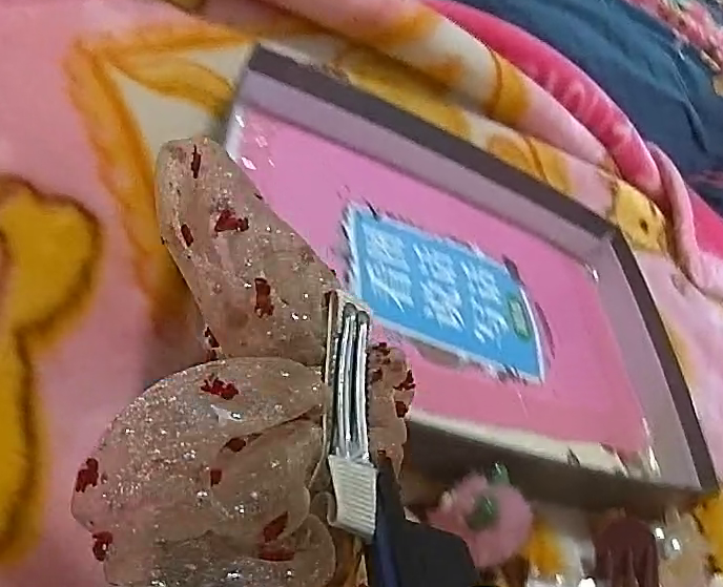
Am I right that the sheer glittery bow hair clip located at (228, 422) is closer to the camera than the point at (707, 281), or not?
Yes
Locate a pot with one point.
This photo doesn't show any pot.
